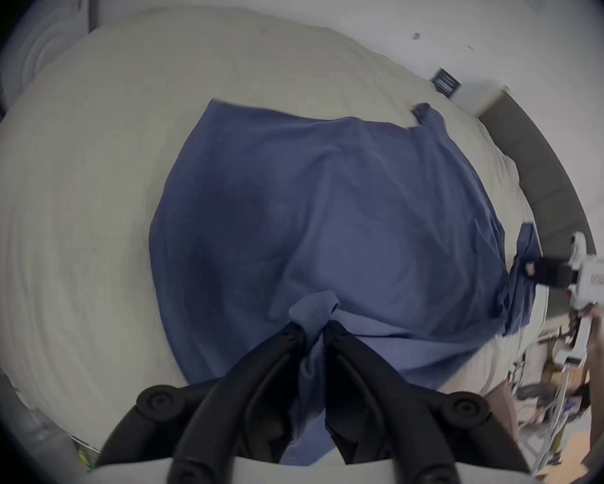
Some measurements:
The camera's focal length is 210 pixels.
Prompt: please estimate depth for the surface at (193, 278)
Response: 0.139 m

Prompt: Distance of the surface at (245, 108) relative to the surface at (261, 234)?
Response: 0.156 m

Prompt: what depth is the surface at (310, 391) at
Response: 0.081 m

Prompt: Guess how far the surface at (261, 234) is from the lens.
Response: 0.164 m

Prompt: Range to the surface at (422, 128)?
Response: 0.314 m

